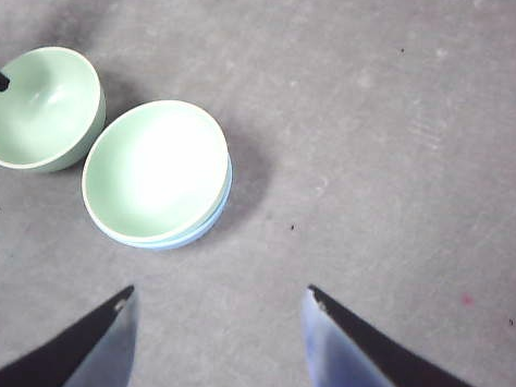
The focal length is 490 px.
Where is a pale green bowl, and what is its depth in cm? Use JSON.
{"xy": [40, 125], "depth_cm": 53.4}
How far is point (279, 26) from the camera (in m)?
0.57
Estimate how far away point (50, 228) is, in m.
0.49
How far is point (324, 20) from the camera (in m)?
0.56
